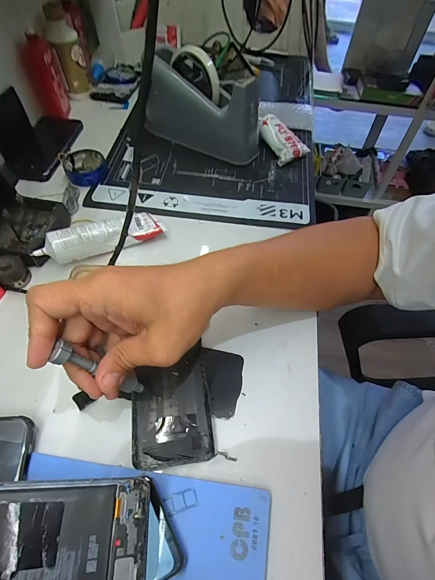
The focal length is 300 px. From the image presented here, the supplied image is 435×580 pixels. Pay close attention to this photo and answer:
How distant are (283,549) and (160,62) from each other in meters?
0.64

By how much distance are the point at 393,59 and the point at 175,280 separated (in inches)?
58.44

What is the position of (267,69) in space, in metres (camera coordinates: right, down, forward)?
(0.116, -0.476, 0.777)

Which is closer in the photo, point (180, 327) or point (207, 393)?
point (180, 327)

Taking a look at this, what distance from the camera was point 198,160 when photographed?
21.68 inches

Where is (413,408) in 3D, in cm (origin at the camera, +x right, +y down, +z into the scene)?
(27.8, 17.2, 39.0)

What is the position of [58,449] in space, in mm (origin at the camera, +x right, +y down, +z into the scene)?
(-146, 150, 255)

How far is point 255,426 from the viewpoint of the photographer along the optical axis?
27.1 centimetres

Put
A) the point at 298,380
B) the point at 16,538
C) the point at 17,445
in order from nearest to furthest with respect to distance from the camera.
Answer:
1. the point at 16,538
2. the point at 17,445
3. the point at 298,380

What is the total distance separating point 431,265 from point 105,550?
1.142 feet

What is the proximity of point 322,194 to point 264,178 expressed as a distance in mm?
898

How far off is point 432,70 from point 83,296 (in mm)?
1408

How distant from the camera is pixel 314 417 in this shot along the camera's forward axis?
27.5 centimetres

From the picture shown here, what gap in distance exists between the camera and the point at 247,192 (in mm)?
500

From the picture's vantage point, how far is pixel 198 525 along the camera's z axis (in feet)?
0.69

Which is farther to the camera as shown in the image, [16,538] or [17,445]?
[17,445]

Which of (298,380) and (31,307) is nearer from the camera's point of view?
(31,307)

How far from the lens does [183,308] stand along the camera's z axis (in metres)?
0.22

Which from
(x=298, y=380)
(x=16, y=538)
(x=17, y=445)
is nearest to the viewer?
(x=16, y=538)

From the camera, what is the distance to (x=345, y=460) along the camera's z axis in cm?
38.5

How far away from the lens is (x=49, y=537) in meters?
0.16

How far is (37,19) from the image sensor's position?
23.55 inches

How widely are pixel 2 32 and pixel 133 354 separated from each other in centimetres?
57.8
